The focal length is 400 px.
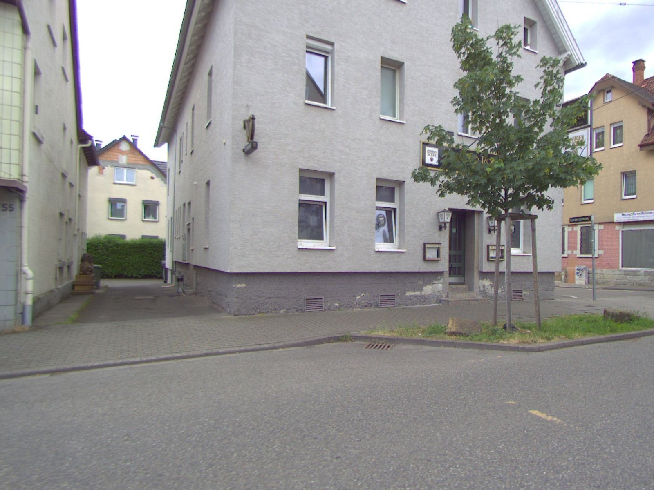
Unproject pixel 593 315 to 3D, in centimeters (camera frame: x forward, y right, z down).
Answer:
(928, 639, 162)

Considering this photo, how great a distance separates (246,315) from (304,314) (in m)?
1.30

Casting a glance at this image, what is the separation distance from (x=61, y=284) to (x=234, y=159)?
8441 mm

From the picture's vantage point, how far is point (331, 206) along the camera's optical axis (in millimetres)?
10018

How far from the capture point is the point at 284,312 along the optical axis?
375 inches

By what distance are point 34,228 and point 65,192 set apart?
5472mm

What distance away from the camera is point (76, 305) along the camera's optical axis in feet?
35.8

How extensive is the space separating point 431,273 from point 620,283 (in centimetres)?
1670

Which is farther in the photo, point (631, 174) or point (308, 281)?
point (631, 174)

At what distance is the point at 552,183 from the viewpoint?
7.12m

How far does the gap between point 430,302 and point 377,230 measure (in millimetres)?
2477

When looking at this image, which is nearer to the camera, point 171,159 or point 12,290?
point 12,290

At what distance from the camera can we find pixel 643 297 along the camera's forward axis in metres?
13.9

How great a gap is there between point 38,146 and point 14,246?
10.4 feet

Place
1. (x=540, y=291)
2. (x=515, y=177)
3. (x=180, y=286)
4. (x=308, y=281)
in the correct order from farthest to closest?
(x=180, y=286) → (x=540, y=291) → (x=308, y=281) → (x=515, y=177)

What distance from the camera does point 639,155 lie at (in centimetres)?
2152

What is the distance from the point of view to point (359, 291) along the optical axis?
10.5 metres

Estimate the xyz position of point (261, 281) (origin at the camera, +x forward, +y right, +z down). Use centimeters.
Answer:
(937, -149, 81)

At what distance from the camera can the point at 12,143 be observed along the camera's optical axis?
7.56 m

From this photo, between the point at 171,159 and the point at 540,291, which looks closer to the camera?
the point at 540,291

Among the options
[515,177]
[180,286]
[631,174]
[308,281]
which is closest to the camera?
[515,177]

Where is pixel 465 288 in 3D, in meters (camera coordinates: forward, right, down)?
(12.29, 4.32, 1.29)

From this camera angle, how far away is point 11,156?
7.53 metres
